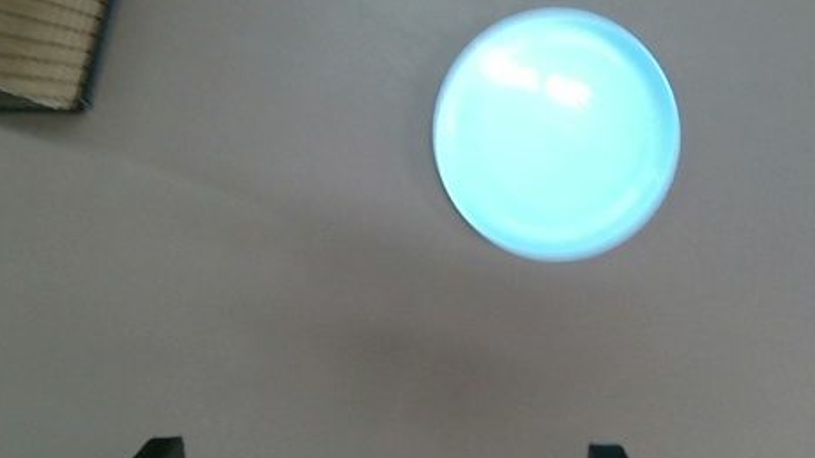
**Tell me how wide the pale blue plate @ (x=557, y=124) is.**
About 188 mm.

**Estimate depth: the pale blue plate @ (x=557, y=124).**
About 528 mm.

